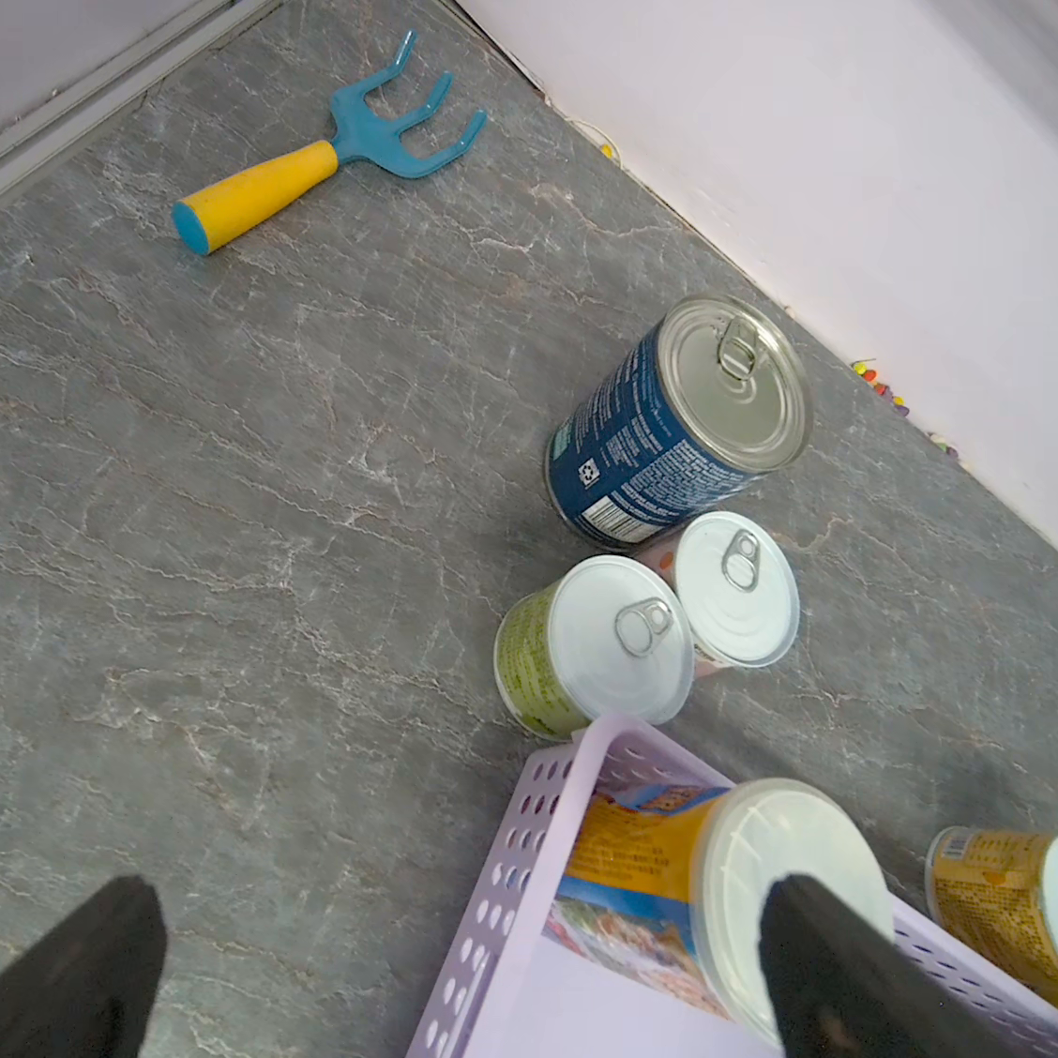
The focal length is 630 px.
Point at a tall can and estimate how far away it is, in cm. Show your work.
Location: (696, 420)
Opposite edges: (616, 369), (738, 491)
Span in the image = sqrt((738 - 616)^2 + (491 - 369)^2) = 173 px
Actual span ≈ 7.6 cm
Depth = focal length * actual span / span in the image = 630 * 7.6 / 173 = 27.7 cm
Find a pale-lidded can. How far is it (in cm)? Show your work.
Location: (596, 642)
Opposite edges: (494, 661), (688, 630)
Span in the image = sqrt((688 - 494)^2 + (661 - 630)^2) = 196 px
Actual span ≈ 9.2 cm
Depth = focal length * actual span / span in the image = 630 * 9.2 / 196 = 29.6 cm
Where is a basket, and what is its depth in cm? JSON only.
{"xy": [546, 1037], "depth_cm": 28.2}
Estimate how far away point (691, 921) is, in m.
0.181
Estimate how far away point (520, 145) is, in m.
0.444
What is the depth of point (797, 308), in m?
0.517
